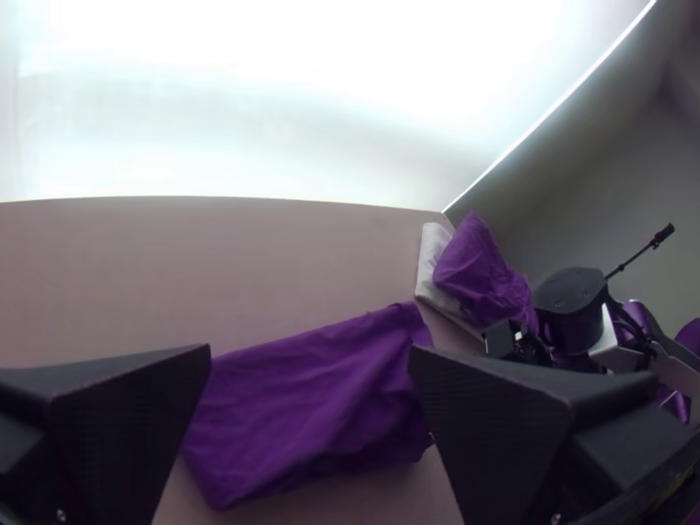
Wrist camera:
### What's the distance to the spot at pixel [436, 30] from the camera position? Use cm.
Approximately 49.5 cm.

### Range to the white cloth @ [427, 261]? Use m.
Somewhere near 0.643 m.

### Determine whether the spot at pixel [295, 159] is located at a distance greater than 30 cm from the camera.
Yes.

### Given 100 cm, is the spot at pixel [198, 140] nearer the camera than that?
Yes.

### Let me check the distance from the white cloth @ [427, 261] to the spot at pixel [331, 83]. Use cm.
Just about 37.4 cm.

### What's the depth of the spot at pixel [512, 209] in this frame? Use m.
It's 1.705 m away.

